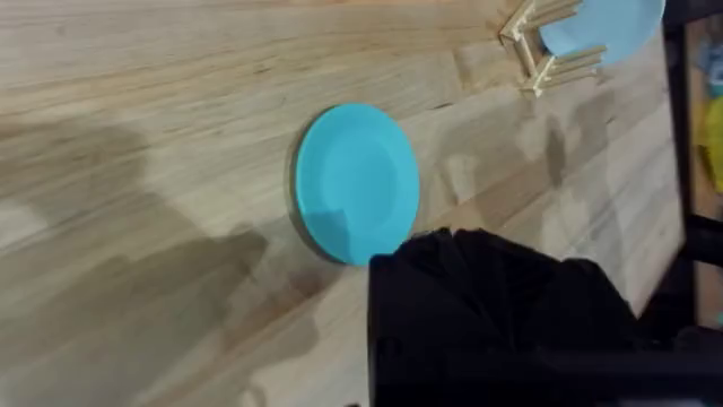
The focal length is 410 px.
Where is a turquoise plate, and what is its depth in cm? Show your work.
Position in the image: (357, 173)
Opposite edges: (356, 104), (356, 265)
Apparent span = 265 - 104 = 161 px
True span ≈ 11.4 cm
Distance from the camera = focal length × true span / apparent span = 410 × 11.4 / 161 = 29.0 cm
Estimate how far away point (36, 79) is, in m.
0.184
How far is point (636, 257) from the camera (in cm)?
70.4
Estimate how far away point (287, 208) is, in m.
0.264
